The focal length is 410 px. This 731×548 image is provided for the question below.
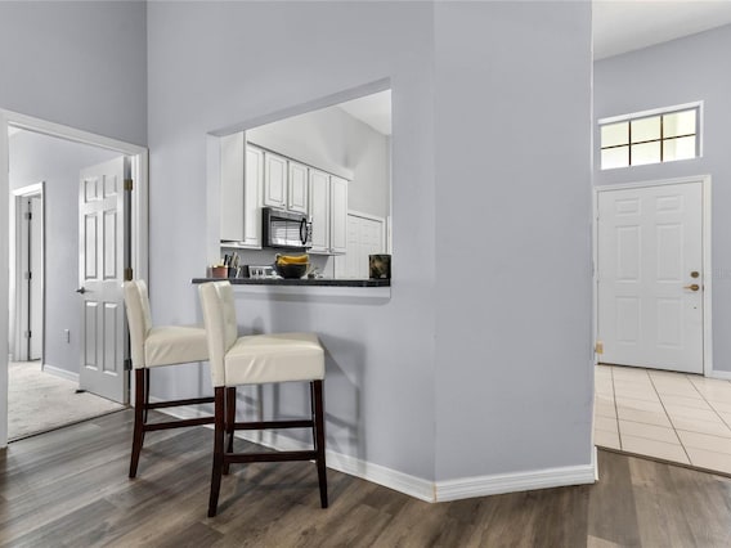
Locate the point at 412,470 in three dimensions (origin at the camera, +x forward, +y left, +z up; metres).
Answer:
(1.96, -0.22, -0.93)

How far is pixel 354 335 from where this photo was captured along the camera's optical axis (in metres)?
2.15

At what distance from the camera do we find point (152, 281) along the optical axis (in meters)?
3.12

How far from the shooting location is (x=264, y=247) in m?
3.78

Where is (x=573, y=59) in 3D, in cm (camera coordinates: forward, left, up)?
(209, -103, 107)

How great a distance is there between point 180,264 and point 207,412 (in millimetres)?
1076

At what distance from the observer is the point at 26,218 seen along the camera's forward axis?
474 cm

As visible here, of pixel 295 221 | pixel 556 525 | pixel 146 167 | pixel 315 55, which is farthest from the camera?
pixel 295 221

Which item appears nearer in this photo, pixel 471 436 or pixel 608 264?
pixel 471 436

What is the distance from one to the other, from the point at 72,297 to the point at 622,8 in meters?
5.76

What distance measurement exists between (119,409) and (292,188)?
2.53 m

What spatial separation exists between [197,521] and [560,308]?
6.32 ft

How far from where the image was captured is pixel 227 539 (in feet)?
5.21

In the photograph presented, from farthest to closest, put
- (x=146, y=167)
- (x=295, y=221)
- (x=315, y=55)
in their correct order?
(x=295, y=221) > (x=146, y=167) > (x=315, y=55)

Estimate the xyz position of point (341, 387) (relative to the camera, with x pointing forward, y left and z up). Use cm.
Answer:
(219, 13, -61)

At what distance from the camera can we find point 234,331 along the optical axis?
2115 mm

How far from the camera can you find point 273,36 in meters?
2.46

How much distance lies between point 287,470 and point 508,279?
1.51m

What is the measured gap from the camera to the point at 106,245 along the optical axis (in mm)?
3311

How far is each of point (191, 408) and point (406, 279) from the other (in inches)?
76.8

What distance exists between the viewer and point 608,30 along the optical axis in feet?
13.9

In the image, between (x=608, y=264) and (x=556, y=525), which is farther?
(x=608, y=264)

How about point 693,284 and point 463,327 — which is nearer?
point 463,327
